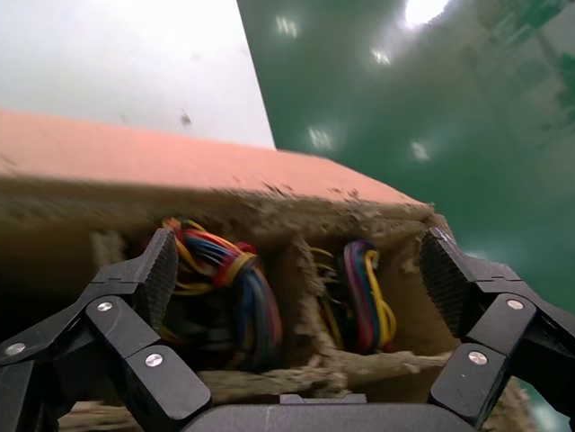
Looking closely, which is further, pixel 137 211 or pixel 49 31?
pixel 49 31

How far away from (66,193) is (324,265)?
146 mm

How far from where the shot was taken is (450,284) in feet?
0.421

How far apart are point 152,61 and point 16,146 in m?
0.455

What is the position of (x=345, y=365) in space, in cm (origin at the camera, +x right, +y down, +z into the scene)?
(3.0, 7.8, 20.4)

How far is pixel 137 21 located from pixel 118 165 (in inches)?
20.36

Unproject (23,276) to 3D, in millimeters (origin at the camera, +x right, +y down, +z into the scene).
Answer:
(-132, 30, 189)

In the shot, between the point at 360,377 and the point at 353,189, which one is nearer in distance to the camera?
the point at 360,377

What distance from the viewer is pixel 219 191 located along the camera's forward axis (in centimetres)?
18.9

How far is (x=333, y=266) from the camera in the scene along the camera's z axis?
0.241m

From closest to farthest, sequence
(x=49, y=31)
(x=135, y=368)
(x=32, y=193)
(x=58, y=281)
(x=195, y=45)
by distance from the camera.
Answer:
(x=135, y=368) < (x=32, y=193) < (x=58, y=281) < (x=49, y=31) < (x=195, y=45)

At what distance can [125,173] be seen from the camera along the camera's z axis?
172 millimetres

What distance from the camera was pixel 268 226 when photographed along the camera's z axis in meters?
0.214

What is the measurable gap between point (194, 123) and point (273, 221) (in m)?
0.381

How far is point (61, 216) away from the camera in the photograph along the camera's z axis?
160 millimetres

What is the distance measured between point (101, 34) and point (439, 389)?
0.624 m

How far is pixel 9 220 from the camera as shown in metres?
0.153

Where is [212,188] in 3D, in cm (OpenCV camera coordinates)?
(-3.6, -1.3, 18.7)

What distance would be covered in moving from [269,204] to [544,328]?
0.133m

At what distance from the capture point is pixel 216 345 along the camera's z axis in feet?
0.662

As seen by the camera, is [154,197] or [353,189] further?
[353,189]

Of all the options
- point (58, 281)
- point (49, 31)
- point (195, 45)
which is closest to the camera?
point (58, 281)

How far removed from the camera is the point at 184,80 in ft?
1.900
